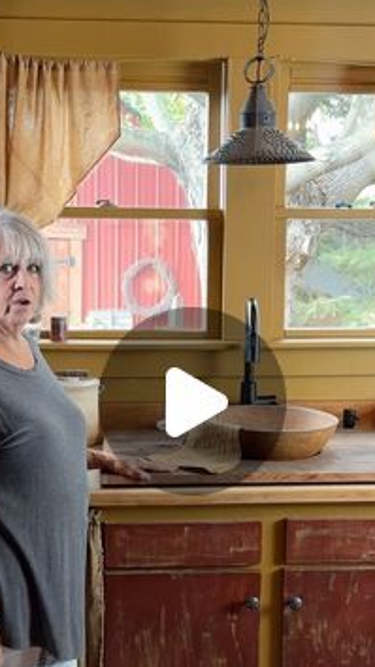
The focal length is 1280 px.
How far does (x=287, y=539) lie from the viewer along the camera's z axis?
3.23 m

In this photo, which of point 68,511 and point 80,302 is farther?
point 80,302

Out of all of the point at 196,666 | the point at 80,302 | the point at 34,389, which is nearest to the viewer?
the point at 34,389

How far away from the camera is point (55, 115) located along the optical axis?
364cm

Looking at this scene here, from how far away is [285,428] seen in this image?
3.55 m

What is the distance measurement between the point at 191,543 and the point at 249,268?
92cm

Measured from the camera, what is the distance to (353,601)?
3.25m

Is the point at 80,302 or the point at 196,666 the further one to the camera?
the point at 80,302

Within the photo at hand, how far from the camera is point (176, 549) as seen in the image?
126 inches

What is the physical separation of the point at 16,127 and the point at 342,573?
1.53m

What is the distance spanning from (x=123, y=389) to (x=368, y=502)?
0.87 meters

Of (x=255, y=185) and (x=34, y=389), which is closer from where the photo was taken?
(x=34, y=389)

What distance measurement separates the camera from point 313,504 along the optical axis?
127 inches

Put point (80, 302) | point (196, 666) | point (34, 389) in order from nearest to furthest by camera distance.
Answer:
point (34, 389), point (196, 666), point (80, 302)

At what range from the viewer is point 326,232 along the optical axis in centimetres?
385

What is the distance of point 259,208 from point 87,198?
503 mm

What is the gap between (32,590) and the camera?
2.72 meters

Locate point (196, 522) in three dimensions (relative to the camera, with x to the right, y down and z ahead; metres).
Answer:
(0.02, 0.48, 3.21)

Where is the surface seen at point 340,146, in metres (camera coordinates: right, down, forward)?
(0.45, -0.55, 3.82)

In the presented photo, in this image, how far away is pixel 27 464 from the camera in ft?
8.70

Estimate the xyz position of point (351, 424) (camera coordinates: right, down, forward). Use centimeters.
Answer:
(48, 27, 376)

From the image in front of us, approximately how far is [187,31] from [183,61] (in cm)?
9

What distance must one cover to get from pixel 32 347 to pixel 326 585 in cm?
100
